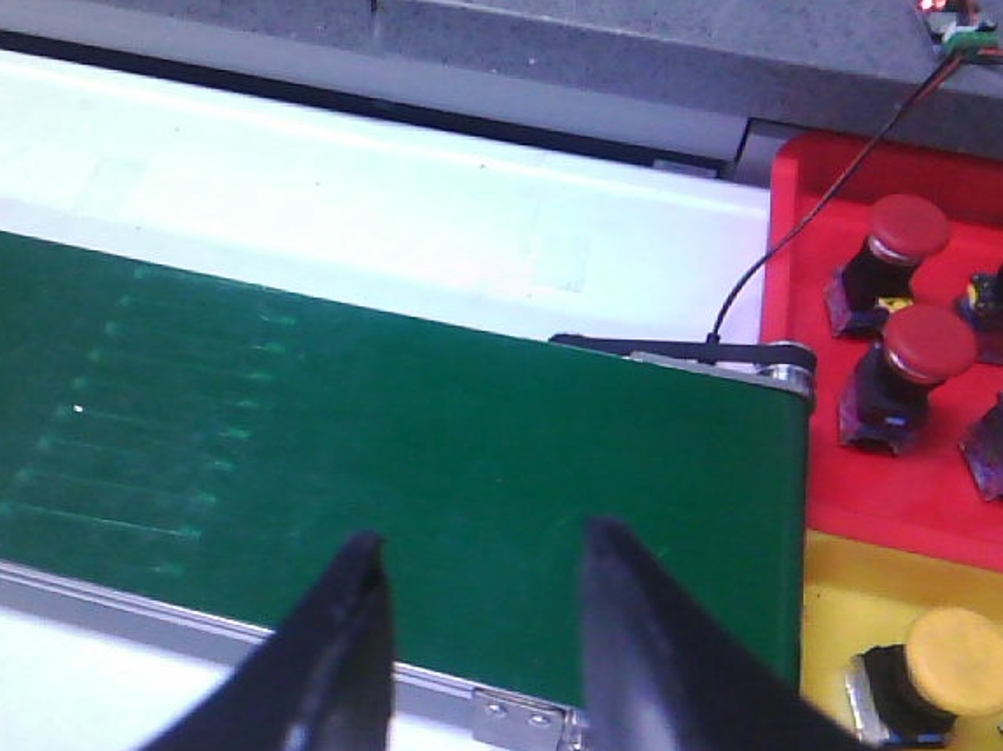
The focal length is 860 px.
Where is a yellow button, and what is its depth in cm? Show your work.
Position in the image: (961, 660)
Endpoints: (962, 608), (962, 715)
Span in pixels = 715 − 608 = 107 px
True span ≈ 3.6 cm
Depth = focal length × true span / span in pixels = 860 × 3.6 / 107 = 28.9 cm
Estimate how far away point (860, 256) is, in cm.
43.3
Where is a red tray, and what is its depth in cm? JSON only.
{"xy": [914, 503], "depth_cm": 40.9}
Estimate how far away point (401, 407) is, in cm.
35.9
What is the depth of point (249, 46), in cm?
54.4
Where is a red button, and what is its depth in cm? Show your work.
Position in the image: (930, 342)
Endpoints: (930, 305), (930, 382)
Span in pixels = 382 − 305 = 77 px
True span ≈ 3.5 cm
Depth = focal length × true span / span in pixels = 860 × 3.5 / 77 = 39.1 cm
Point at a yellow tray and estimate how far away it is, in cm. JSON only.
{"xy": [863, 590], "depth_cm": 38.4}
